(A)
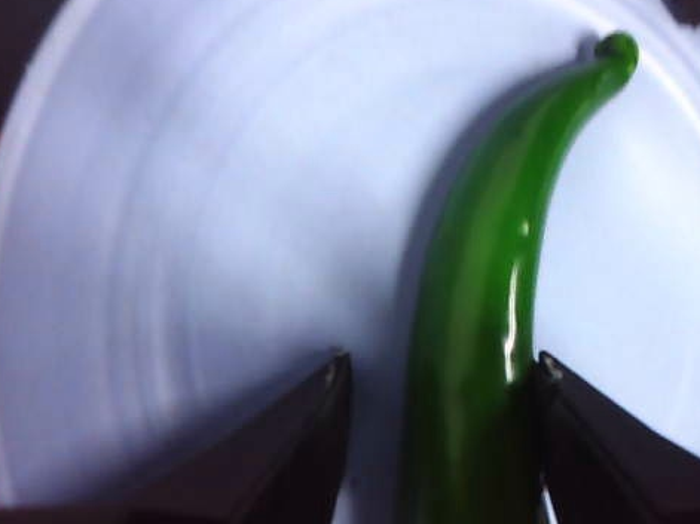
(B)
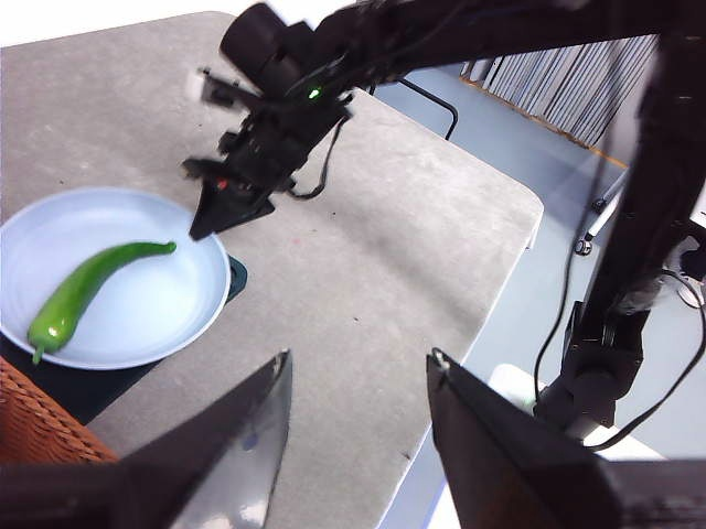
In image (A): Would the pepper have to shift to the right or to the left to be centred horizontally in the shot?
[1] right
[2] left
[2] left
